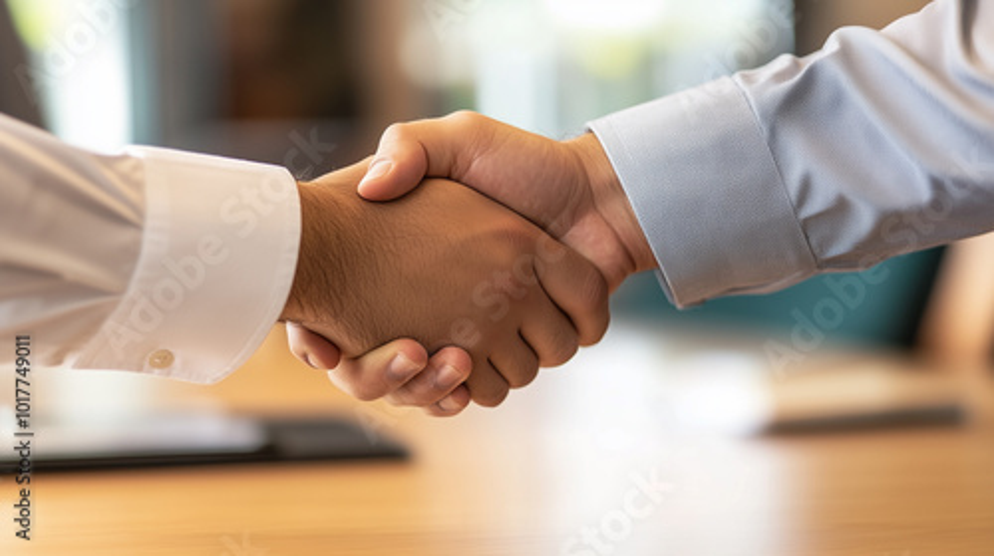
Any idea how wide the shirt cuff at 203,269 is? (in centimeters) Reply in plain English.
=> The physical width of the shirt cuff at 203,269 comes out to 6.3 cm.
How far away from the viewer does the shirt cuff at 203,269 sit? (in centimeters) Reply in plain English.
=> Looking through the camera, the shirt cuff at 203,269 is about 73.8 cm away.
